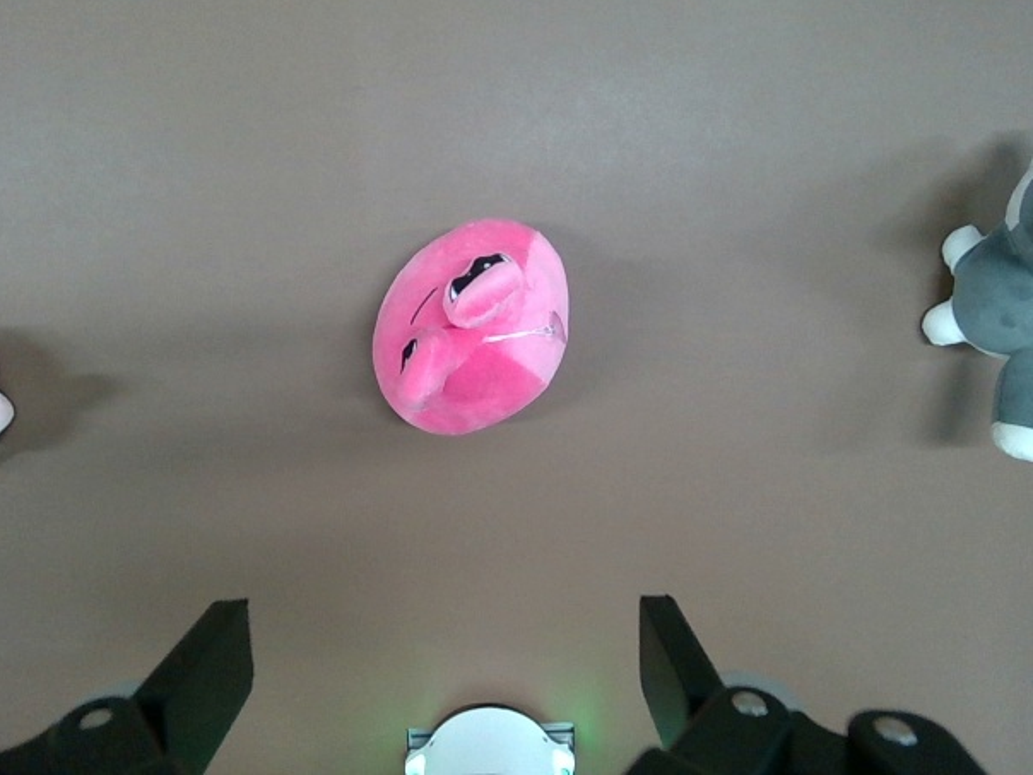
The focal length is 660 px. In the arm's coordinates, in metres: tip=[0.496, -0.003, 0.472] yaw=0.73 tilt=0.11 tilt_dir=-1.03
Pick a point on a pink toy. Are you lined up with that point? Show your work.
Pink toy: at (471, 325)
Going straight down, the gripper lands at: (479, 348)
Offset right in the image ≈ -0.005 m
Offset up in the image ≈ 0.022 m
Image right, in the arm's axes = (cos(yaw), sin(yaw)) = (cos(0.73), sin(0.73)) = (0.745, 0.667)
Image up, in the arm's axes = (-sin(yaw), cos(yaw)) = (-0.667, 0.745)
Move = offset right × image right + offset up × image up = -0.005 × (0.745, 0.667) + 0.022 × (-0.667, 0.745) = (-0.018, 0.013) m
New position = tip + move = (0.496, -0.003) + (-0.018, 0.013) = (0.478, 0.010) m
Length of the move = √((-0.018)² + 0.013²) = 0.022 m
Lined up (within 0.02 m)? 0.022 ≥ 0.02, so no
